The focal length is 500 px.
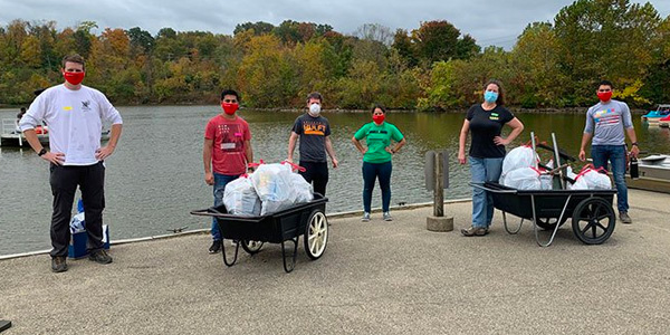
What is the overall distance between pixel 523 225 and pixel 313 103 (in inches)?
128

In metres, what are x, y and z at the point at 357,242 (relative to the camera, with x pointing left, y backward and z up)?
(-0.27, -5.88, -0.89)

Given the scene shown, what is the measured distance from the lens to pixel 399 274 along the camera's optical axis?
470 cm

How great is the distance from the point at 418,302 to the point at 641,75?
58318 mm

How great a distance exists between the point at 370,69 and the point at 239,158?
62.1 m

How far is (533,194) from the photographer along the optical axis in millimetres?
5289

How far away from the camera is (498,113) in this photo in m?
5.94

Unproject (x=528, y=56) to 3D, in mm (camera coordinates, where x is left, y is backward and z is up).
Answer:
(-22260, -57188, 12766)

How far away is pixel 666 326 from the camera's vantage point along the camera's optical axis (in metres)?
3.52

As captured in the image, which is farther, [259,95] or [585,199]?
[259,95]

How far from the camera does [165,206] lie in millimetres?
13086

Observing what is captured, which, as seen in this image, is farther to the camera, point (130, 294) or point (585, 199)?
point (585, 199)

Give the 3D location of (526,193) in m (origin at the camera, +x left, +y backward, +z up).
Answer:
(-2.03, -5.27, -0.28)

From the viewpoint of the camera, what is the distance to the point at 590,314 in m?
3.73

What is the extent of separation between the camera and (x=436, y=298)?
4.07 m

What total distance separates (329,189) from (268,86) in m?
63.3

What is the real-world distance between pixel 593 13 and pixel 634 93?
9248 millimetres

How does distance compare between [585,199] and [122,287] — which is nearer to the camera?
[122,287]

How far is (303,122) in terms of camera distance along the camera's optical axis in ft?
21.4

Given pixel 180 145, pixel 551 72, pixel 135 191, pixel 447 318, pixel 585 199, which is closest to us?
pixel 447 318

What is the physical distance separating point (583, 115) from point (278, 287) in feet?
162

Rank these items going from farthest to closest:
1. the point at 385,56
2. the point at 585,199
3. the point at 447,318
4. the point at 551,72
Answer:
the point at 385,56
the point at 551,72
the point at 585,199
the point at 447,318

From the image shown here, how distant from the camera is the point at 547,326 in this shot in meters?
3.53
